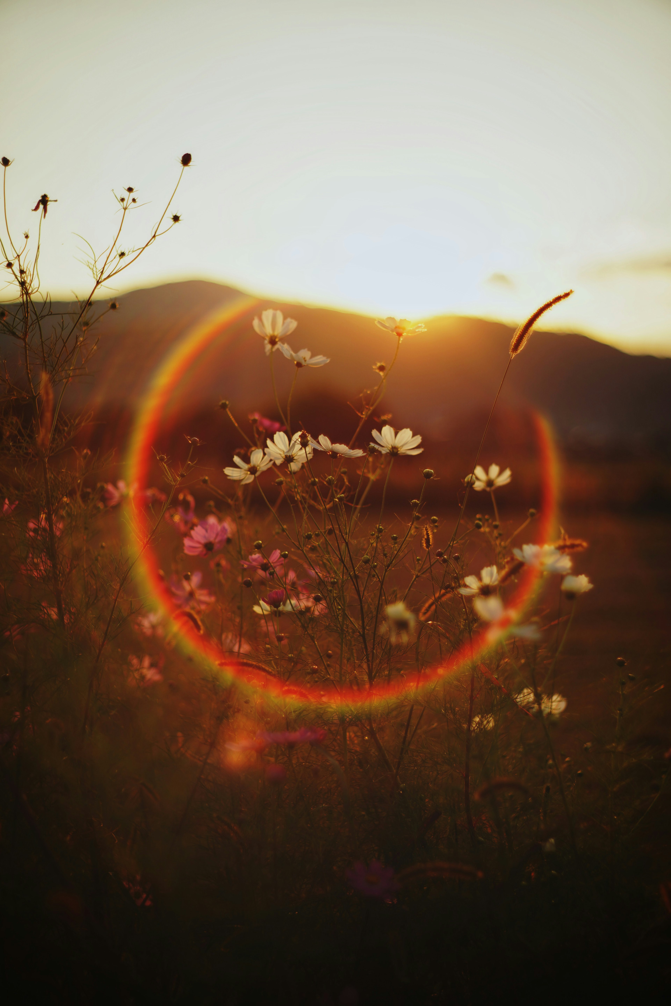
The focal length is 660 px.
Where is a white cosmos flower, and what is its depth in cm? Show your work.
Position in the image: (502, 620)
Opposite edges: (473, 601), (537, 639)
Span in pixels = √((537 - 473)² + (639 - 601)²) = 74 px
Physical span ≈ 6.5 cm
Distance from the camera = focal length · physical span / span in pixels = 660 · 6.5 / 74 = 58.0 cm
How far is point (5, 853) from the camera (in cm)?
74.3
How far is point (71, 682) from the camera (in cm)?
84.5
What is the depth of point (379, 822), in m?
0.823
